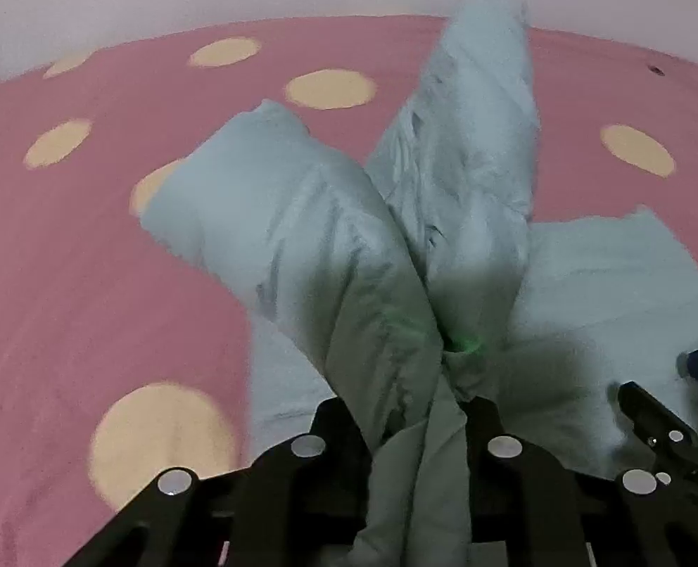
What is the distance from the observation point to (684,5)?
1.778ft

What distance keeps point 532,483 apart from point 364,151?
0.385 meters

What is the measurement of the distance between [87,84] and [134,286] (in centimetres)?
46.8

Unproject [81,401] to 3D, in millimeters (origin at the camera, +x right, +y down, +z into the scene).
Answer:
(-196, 86, 263)

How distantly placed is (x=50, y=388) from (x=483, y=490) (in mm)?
323

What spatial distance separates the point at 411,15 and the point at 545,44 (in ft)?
0.782

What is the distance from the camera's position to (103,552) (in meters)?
0.053

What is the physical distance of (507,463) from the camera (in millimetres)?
73

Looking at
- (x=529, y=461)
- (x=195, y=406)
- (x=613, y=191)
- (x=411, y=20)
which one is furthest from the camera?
(x=411, y=20)

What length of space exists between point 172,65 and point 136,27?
216 mm

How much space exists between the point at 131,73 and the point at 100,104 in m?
0.091

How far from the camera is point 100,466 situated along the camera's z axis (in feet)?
0.767

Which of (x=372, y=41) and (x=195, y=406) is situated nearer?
(x=195, y=406)

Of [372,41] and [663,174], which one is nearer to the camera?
[663,174]

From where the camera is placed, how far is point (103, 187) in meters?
0.398

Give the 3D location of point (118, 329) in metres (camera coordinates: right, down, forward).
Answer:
(-0.178, 0.037, 0.300)

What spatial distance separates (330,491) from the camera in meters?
0.077

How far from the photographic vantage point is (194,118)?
463 millimetres

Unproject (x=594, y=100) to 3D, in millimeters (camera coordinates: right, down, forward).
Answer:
(335, -255, 494)

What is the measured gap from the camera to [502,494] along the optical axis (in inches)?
2.78

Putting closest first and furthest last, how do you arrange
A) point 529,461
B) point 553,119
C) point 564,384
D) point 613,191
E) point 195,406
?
1. point 529,461
2. point 564,384
3. point 195,406
4. point 613,191
5. point 553,119

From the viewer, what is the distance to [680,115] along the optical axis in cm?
49.7

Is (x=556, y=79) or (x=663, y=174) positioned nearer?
(x=663, y=174)
